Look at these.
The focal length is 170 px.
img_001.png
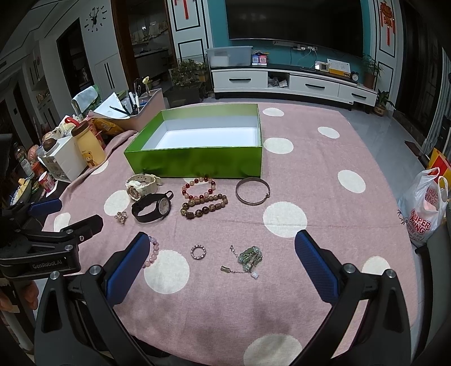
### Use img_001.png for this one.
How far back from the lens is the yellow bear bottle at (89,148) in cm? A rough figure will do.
38 centimetres

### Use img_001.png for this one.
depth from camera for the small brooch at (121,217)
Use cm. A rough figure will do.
28 centimetres

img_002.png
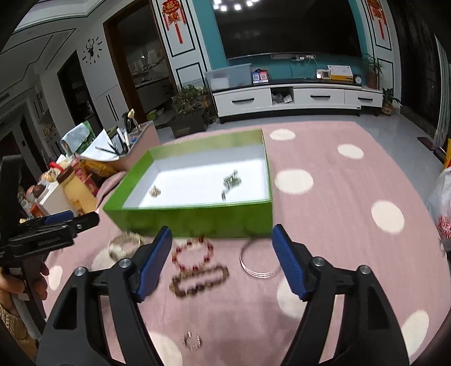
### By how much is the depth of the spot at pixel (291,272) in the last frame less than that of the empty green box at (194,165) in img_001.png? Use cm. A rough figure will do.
24 centimetres

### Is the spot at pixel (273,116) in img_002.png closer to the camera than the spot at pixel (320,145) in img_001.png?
no

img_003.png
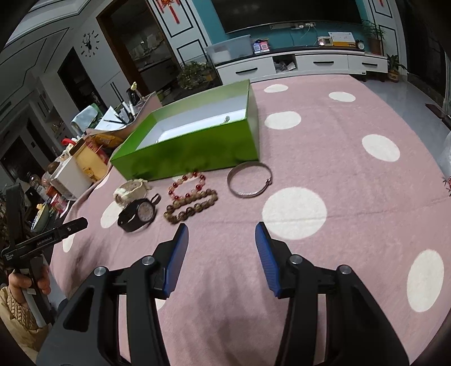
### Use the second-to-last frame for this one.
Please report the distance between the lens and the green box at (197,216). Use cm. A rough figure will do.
21 centimetres

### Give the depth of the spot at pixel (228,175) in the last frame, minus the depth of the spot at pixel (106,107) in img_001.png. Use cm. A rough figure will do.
-27 centimetres

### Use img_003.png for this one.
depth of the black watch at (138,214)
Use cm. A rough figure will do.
22 centimetres

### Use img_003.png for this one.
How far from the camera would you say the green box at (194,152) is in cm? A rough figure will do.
25 centimetres

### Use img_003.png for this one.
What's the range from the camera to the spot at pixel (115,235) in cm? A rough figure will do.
25 centimetres

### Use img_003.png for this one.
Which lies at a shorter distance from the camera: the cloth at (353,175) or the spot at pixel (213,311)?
the spot at pixel (213,311)

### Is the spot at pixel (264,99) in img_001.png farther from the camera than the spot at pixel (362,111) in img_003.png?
yes

